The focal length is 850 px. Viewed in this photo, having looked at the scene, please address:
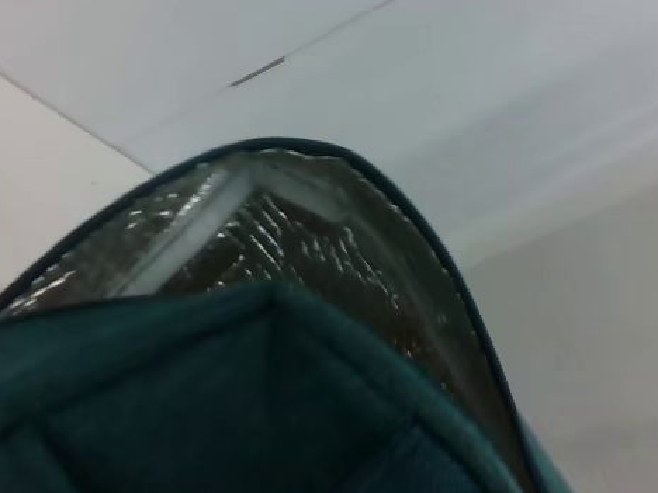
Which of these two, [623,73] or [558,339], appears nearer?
[623,73]

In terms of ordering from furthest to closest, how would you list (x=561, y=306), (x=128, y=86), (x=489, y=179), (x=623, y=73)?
(x=561, y=306)
(x=489, y=179)
(x=623, y=73)
(x=128, y=86)

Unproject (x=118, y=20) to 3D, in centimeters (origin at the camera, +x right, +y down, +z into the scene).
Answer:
(-12.2, -13.1, 50.1)

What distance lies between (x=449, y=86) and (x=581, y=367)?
859 mm

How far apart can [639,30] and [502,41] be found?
0.546 ft

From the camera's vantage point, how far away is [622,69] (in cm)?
87.4

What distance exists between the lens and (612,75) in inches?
34.69

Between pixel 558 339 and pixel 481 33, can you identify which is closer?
pixel 481 33

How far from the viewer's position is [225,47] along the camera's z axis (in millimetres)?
568

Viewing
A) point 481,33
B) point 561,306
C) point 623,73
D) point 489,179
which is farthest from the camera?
point 561,306

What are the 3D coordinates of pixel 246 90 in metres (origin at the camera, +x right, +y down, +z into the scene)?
(-0.060, -0.115, 0.631)

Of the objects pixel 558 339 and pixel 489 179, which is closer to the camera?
pixel 489 179

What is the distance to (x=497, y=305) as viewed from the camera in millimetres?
1497

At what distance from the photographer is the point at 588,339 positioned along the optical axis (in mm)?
1467

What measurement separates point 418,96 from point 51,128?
1.077 feet

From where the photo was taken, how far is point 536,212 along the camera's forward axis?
1313mm

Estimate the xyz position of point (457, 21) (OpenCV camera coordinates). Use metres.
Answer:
(0.097, -0.169, 0.652)

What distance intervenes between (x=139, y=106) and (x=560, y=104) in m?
0.486

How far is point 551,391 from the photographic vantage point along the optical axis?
148.0cm

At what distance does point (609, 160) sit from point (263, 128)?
0.653m

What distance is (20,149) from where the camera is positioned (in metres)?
0.499

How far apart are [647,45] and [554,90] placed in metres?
0.094

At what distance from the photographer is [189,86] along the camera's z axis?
59.8 centimetres
